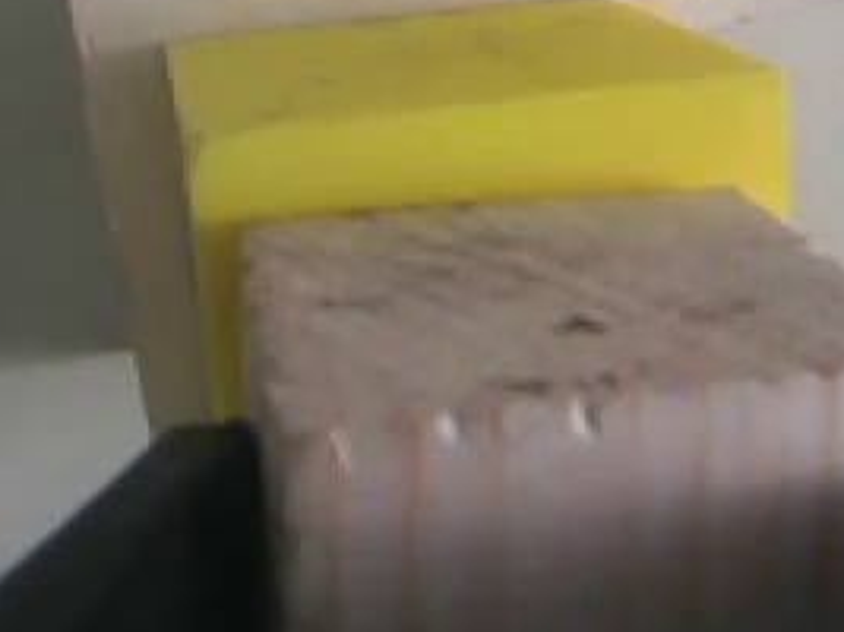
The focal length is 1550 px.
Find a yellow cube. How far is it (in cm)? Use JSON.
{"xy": [551, 96], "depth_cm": 15.3}
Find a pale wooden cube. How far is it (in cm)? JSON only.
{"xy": [614, 459], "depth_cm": 10.1}
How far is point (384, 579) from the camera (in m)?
0.098
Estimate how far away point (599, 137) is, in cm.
15.4
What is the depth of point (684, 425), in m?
0.101
